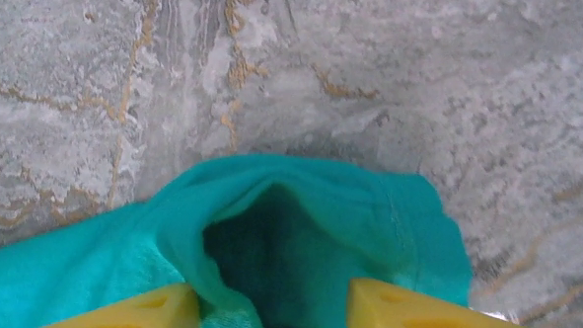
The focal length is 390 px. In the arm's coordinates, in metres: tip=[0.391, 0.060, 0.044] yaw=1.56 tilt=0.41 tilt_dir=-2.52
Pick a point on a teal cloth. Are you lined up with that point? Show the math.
Teal cloth: pixel (268, 233)
Going straight down, the gripper lands at: (289, 265)
Gap right in the image: about -0.006 m
Gap up in the image: about 0.010 m
Image right, in the arm's axes = (cos(yaw), sin(yaw)) = (cos(1.56), sin(1.56)) = (0.011, 1.000)
Image up, in the arm's axes = (-sin(yaw), cos(yaw)) = (-1.000, 0.011)
Move = gap right * image right + gap up * image up = -0.006 * (0.011, 1.000) + 0.010 * (-1.000, 0.011) = (-0.010, -0.006) m
Goal = tip + move = (0.391, 0.060) + (-0.010, -0.006) = (0.381, 0.054) m
Distance to move = sqrt((-0.010)^2 + (-0.006)^2) = 0.012 m
Lined up (within 0.02 m)? 0.012 < 0.02, so yes
